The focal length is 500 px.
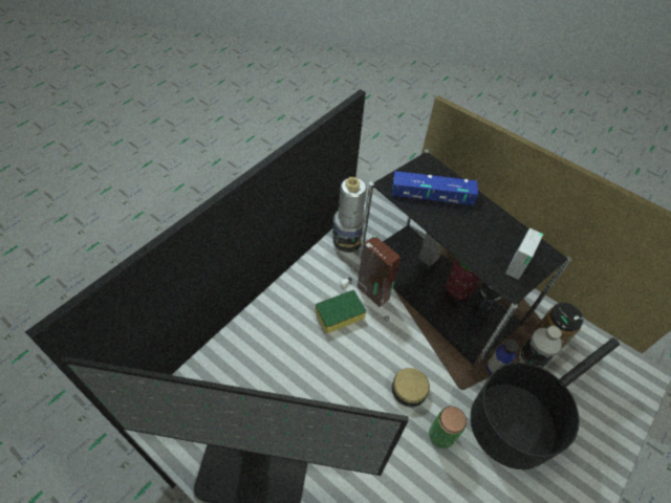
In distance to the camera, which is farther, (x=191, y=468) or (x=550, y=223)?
(x=550, y=223)

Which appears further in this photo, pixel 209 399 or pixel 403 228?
pixel 403 228

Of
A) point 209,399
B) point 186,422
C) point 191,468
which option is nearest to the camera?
point 209,399

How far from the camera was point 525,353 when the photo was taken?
3.966ft

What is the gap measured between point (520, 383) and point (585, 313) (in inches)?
27.15

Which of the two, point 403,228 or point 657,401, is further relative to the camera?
point 403,228

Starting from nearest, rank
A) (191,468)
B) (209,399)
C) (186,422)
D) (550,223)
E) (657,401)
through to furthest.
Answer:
(209,399)
(186,422)
(191,468)
(657,401)
(550,223)

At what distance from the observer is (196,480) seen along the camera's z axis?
1.03 metres

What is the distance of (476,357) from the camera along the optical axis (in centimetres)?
123.5

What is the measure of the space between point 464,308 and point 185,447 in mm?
754

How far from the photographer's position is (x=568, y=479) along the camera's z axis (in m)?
1.08

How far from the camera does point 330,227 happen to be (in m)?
1.67

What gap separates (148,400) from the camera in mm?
817

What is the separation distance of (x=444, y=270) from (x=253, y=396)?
0.80 m

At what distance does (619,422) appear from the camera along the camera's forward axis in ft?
3.81

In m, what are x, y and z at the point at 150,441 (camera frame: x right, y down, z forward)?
(-0.399, 0.410, 1.085)

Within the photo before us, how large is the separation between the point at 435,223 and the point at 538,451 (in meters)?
0.55

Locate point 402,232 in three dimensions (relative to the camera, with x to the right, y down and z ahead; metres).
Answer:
(0.193, -0.056, 1.463)

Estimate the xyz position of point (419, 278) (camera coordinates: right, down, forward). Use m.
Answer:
(0.229, 0.073, 1.368)

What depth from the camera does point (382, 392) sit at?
3.860 ft

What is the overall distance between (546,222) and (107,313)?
128.3 cm

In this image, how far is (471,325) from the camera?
1288 millimetres

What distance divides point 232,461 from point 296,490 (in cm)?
14.8
